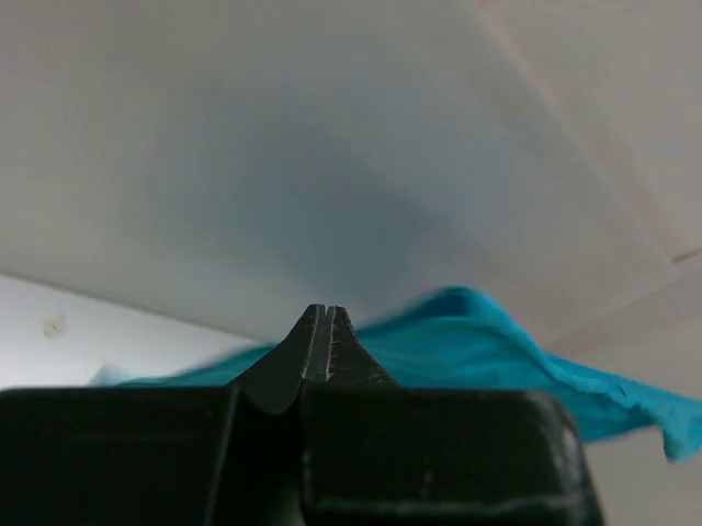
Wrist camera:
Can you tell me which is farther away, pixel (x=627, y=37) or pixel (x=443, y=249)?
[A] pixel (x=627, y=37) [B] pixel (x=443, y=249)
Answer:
B
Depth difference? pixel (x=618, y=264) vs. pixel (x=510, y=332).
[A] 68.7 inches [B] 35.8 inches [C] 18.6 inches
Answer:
C
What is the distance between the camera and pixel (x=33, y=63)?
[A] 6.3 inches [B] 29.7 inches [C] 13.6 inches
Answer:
C
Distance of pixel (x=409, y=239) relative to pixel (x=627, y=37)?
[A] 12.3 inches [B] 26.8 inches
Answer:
A
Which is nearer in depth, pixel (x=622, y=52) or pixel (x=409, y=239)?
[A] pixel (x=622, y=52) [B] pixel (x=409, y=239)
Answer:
A
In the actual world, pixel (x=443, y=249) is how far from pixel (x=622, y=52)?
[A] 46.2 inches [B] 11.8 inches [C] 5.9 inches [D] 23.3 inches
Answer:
B
